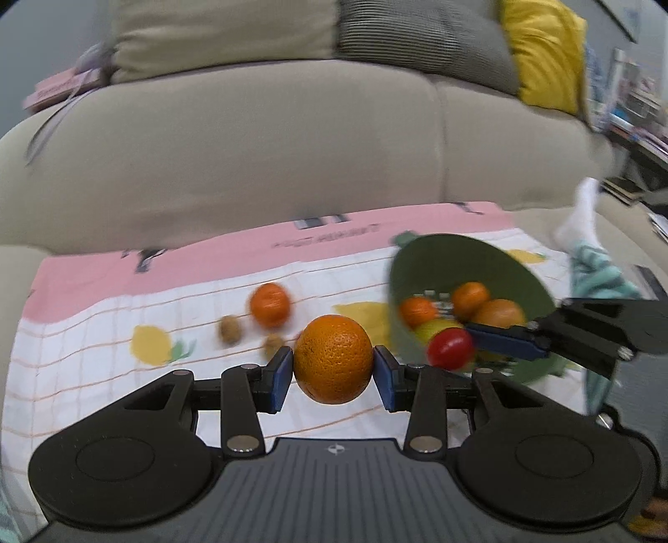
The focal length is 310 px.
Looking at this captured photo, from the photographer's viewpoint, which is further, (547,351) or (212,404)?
(547,351)

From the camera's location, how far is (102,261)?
392mm

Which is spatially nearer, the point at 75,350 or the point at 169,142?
the point at 75,350

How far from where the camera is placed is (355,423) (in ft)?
0.832

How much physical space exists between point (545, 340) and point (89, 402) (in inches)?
15.46

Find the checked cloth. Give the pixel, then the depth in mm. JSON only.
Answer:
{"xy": [105, 334], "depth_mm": 292}

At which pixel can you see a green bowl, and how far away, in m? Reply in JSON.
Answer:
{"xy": [501, 259], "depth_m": 0.335}

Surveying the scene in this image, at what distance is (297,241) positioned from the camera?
0.456 meters

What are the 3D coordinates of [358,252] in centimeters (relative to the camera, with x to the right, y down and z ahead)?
(3.2, -3.8, 44.3)

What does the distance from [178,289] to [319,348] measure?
29.8cm

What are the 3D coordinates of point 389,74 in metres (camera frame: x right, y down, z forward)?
(0.103, -0.391, 0.497)

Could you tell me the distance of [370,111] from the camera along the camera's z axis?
0.493 m

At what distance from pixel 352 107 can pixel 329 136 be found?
0.230ft

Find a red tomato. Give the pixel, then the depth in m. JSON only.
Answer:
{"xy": [450, 354], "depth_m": 0.164}

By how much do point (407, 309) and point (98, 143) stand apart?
1.700 feet

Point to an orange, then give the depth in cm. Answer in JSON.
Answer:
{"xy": [333, 359], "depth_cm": 12.9}

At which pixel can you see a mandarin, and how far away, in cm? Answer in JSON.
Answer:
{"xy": [270, 305], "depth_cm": 30.6}

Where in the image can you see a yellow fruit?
[434, 330]

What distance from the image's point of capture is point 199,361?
0.287 m

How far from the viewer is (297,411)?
0.259 m

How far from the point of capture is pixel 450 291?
1.224ft

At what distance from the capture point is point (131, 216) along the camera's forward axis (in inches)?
16.32
